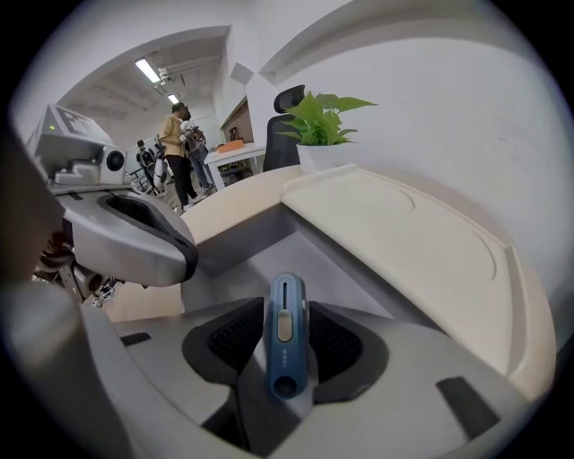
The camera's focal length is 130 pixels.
So which is further, the small blue box cutter near <285, 336> or the grey box near <296, 255>? The grey box
Looking at this photo, what's the depth of the point at <365, 133>? 539 mm
Say the depth of the point at <389, 247>. 89 mm
is the camera less than 240 mm away from the point at <291, 178>
Write 1 for yes and 0 for no. 0
The point at <386, 277> is how far from the camera? 77 mm
Pick the nearer of the point at <336, 235> and the point at <374, 127>. The point at <336, 235>
Give the depth of the point at <353, 148> relative to the camera. 644 mm
